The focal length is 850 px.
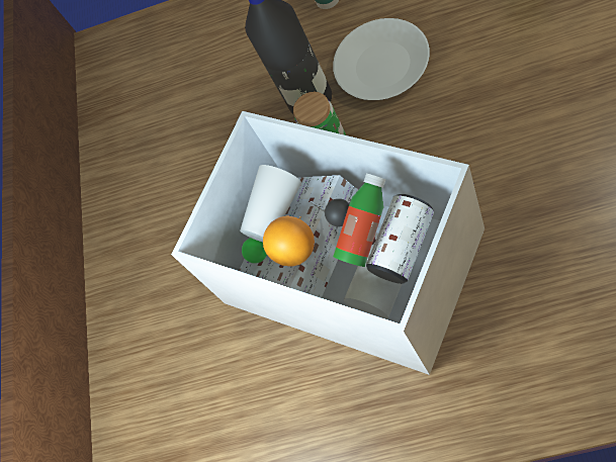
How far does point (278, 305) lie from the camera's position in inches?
51.57

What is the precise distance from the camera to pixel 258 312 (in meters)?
1.430

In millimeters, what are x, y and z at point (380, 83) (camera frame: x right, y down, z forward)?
(134, -273, 1570)

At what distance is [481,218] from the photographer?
4.469ft

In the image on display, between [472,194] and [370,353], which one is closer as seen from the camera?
[472,194]

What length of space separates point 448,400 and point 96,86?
98.6 centimetres

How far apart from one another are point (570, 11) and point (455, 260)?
55.8cm

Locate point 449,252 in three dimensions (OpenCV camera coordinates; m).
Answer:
(0.206, 0.031, 1.238)

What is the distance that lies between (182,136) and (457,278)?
2.086ft

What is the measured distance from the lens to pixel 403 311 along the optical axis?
137.5 centimetres

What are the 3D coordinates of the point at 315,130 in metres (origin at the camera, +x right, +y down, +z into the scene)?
(0.011, -0.154, 1.306)

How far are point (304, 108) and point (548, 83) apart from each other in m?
0.426

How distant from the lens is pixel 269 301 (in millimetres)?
1310

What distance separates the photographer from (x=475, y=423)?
50.11 inches

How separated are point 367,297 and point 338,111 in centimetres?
43.3

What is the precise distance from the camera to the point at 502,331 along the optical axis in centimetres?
131.9

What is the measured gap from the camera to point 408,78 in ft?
5.089

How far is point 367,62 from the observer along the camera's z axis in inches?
62.95

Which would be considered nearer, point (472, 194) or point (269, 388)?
point (472, 194)

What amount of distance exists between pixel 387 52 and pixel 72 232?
67.8 centimetres
